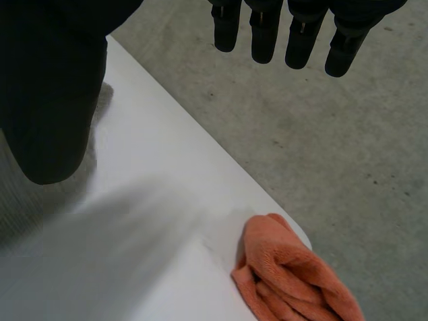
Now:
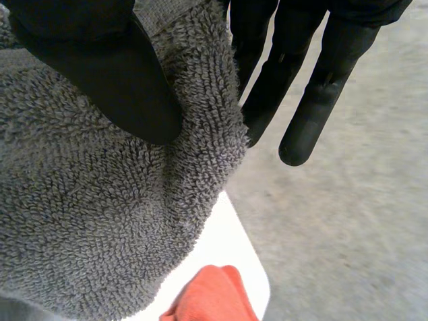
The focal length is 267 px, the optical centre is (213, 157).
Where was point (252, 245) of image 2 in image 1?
[275, 200]
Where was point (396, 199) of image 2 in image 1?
[402, 99]
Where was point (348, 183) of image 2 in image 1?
[351, 99]
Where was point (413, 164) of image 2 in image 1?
[407, 58]
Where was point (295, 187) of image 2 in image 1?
[300, 123]
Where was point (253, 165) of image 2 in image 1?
[251, 117]
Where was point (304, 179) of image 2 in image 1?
[307, 112]
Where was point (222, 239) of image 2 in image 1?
[249, 196]
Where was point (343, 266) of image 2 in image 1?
[372, 185]
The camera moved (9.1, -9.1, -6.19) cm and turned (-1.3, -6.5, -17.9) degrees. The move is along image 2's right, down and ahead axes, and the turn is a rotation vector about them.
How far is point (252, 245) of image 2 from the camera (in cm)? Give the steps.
Match in image 1: (275, 200)
Lens distortion: small
Without the rotation = (275, 200) rotated by (1.3, 6.5, 17.9) degrees = (291, 217)
Disparity in x = 291 - 252 = 39 px
Pixels from centre = 291 - 213 = 78 px
Depth = (focal length * move right - pixels from centre * move ahead) / disparity = (267 * 9.1 - 78 * (-6.19)) / 39 = (2429.7 - (-482.82)) / 39 = 2912.52 / 39 = 74.7 cm
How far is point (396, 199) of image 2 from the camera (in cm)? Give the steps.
Match in image 1: (402, 99)
Lens distortion: small
Without the rotation = (402, 99) rotated by (1.3, 6.5, 17.9) degrees = (463, 159)
Disparity in x = 463 - 396 = 67 px
Pixels from centre = 463 - 213 = 250 px
Depth = (focal length * move right - pixels from centre * move ahead) / disparity = (267 * 9.1 - 250 * (-6.19)) / 67 = (2429.7 - (-1547.5)) / 67 = 3977.2 / 67 = 59.4 cm
